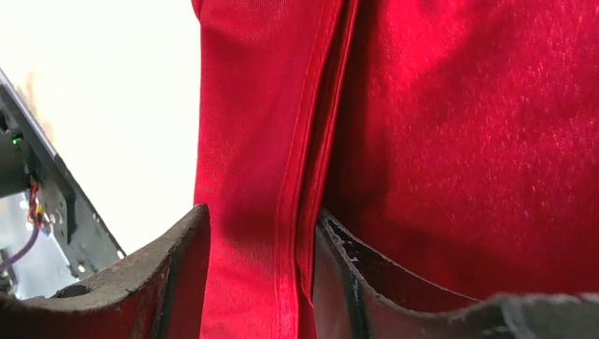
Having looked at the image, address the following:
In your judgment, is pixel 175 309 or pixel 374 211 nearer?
pixel 175 309

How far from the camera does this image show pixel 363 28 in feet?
0.379

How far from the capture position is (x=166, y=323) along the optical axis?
7.9 cm

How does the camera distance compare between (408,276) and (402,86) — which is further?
(402,86)

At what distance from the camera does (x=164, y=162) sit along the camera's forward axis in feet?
0.730

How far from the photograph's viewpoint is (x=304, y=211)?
136 mm

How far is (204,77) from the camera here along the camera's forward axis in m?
0.155

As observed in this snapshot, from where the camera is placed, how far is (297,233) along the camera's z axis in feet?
0.457

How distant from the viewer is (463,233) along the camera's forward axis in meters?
0.115

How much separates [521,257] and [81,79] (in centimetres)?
27.9

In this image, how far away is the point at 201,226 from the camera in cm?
12.0

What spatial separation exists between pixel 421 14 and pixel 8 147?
0.414 metres

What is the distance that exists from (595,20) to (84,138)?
12.25 inches

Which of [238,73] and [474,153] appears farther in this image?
[238,73]

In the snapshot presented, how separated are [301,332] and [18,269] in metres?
0.711

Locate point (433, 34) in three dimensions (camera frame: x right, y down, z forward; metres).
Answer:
(0.034, -0.035, 0.105)

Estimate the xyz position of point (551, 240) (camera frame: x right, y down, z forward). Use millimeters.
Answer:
(61, 17, 102)

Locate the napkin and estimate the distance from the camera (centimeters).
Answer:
[479,97], 10.3 centimeters
